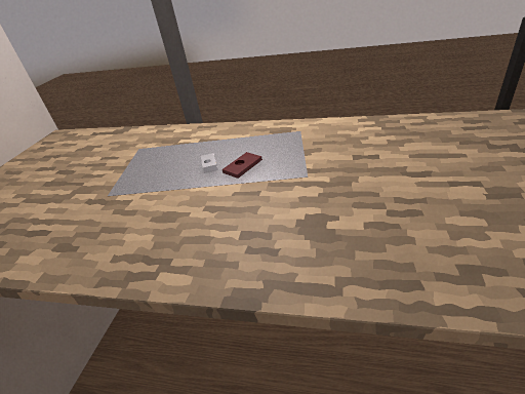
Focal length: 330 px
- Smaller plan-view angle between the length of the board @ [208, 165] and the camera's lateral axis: 77°
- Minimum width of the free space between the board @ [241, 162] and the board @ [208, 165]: 0.021m
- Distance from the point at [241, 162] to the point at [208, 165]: 0.082m
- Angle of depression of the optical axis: 37°
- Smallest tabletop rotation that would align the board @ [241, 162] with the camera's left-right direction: 52°
